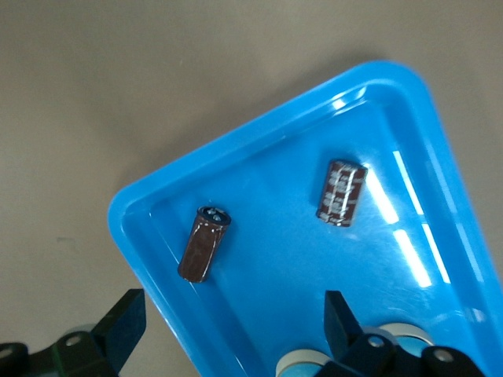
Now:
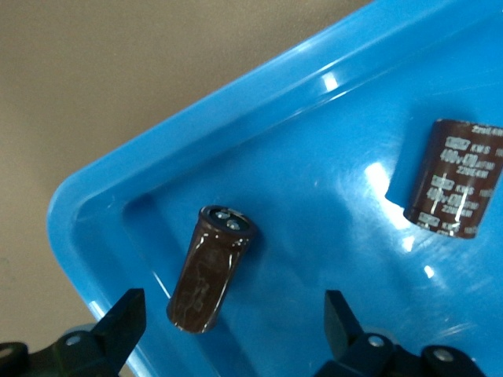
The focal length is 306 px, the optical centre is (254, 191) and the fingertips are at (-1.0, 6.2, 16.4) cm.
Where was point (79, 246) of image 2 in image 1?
[126, 229]
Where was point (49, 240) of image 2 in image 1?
[109, 226]
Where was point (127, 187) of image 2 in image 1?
[154, 195]
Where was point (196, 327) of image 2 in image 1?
[195, 279]
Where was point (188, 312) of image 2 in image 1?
[190, 269]
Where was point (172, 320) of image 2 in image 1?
[180, 274]
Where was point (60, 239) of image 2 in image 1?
[115, 225]
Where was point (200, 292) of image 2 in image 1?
[197, 258]
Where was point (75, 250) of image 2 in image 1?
[123, 232]
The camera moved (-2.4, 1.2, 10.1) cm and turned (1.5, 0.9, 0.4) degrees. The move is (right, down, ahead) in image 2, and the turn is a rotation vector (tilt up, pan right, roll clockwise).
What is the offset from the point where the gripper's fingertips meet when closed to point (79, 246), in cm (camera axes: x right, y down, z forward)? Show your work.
In image 1: (126, 229)
Lens distortion: small
Corrected for the turn = (126, 229) rotated by (-1.5, -0.9, -0.4) degrees = (120, 238)
Shift in x = 120 - 79 = 41 px
Pixels from centre = 120 - 254 = -134 px
Depth = (focal length * move right - pixels from centre * move ahead) / shift = (306 * (-2.4) - (-134) * 10.1) / 41 = (-734.4 - (-1353.4)) / 41 = 619 / 41 = 15.1 cm
Right of the camera = (x - centre x) * depth / focal length = (79 - 254) * 15.1 / 306 = -8.6 cm
Down from the camera = (y - centre y) * depth / focal length = (246 - 191) * 15.1 / 306 = 2.7 cm
Offset = (right, down, depth) - fingertips = (-8.6, 2.7, 15.1) - (-1.0, 6.2, 16.4) = (-7.6, -3.5, -1.3) cm
Between the fingers? no
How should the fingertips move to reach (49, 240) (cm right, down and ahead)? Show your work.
In image 1: (109, 226)
Lens distortion: small
Corrected for the turn = (109, 226) rotated by (-1.5, -0.9, -0.4) degrees = (103, 235)
Shift in x = 103 - 49 = 54 px
Pixels from centre = 103 - 254 = -151 px
Depth = (focal length * move right - pixels from centre * move ahead) / shift = (306 * (-2.4) - (-151) * 10.1) / 54 = (-734.4 - (-1525.1)) / 54 = 790.7 / 54 = 14.6 cm
Right of the camera = (x - centre x) * depth / focal length = (49 - 254) * 14.6 / 306 = -9.8 cm
Down from the camera = (y - centre y) * depth / focal length = (240 - 191) * 14.6 / 306 = 2.3 cm
Offset = (right, down, depth) - fingertips = (-9.8, 2.3, 14.6) - (-1.0, 6.2, 16.4) = (-8.8, -3.9, -1.8) cm
Between the fingers? no
